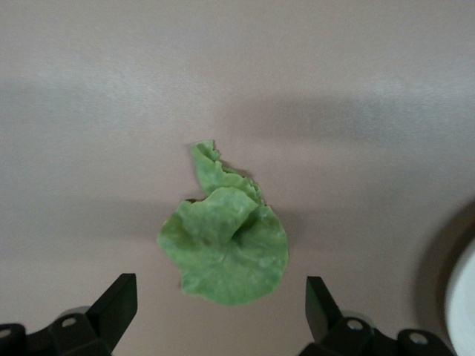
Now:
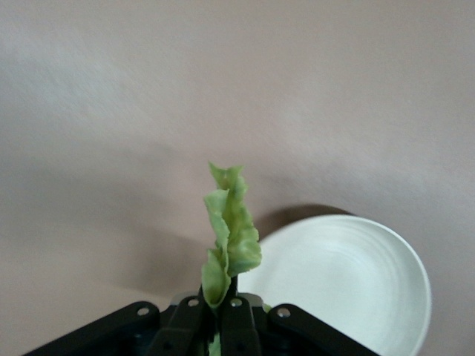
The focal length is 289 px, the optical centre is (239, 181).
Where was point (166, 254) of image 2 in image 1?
[372, 262]
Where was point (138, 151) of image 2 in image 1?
[331, 169]
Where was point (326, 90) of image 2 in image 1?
out of view
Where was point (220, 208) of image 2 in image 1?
moved
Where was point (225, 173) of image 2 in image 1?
moved
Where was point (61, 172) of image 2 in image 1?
[260, 208]
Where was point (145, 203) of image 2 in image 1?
[344, 219]
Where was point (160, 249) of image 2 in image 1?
[365, 259]
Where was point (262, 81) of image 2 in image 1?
[455, 58]
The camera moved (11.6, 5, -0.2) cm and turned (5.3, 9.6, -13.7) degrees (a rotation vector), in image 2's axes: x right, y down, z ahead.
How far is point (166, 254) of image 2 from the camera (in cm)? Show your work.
Same point in image 1: (372, 262)
Lens distortion: small
Corrected for the turn = (372, 262) rotated by (-5.3, -9.6, 13.7) degrees = (296, 309)
Parallax in x = 296 − 166 = 130 px
Pixels from centre = 296 − 239 = 57 px
Depth = (focal length × move right − pixels from centre × move ahead) ÷ parallax = (289 × 11.6 − 57 × (-0.2)) ÷ 130 = (3352.4 − (-11.4)) ÷ 130 = 3363.8 ÷ 130 = 25.9 cm
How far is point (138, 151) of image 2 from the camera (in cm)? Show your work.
Same point in image 1: (331, 169)
Lens distortion: small
Corrected for the turn = (331, 169) rotated by (-5.3, -9.6, 13.7) degrees = (278, 211)
Parallax in x = 278 − 138 = 140 px
Pixels from centre = 278 − 239 = 39 px
Depth = (focal length × move right − pixels from centre × move ahead) ÷ parallax = (289 × 11.6 − 39 × (-0.2)) ÷ 140 = (3352.4 − (-7.8)) ÷ 140 = 3360.2 ÷ 140 = 24.0 cm
